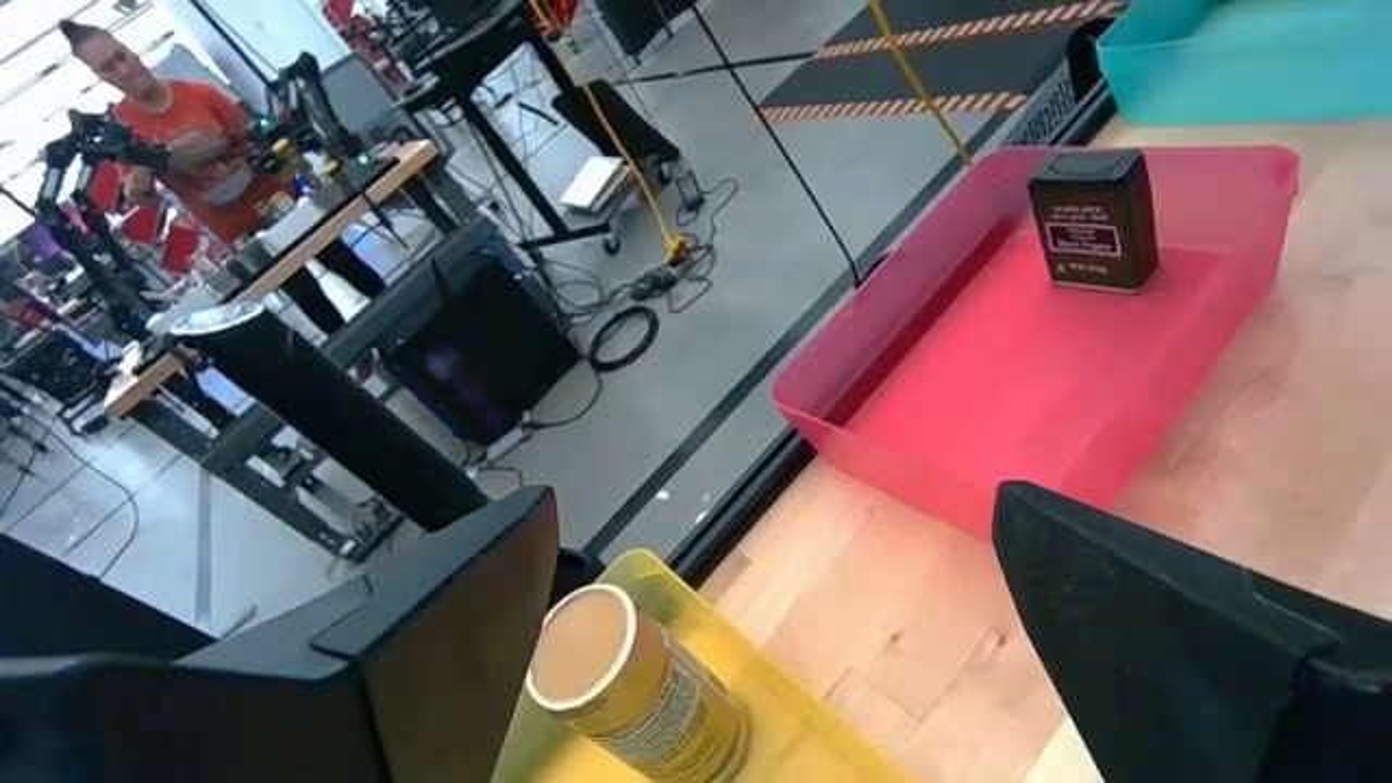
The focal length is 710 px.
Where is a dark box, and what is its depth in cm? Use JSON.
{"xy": [1090, 185], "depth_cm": 39.8}
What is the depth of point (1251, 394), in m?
0.351
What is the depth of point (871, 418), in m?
0.465
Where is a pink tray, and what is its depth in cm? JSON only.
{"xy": [979, 379], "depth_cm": 44.3}
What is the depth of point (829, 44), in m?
3.599
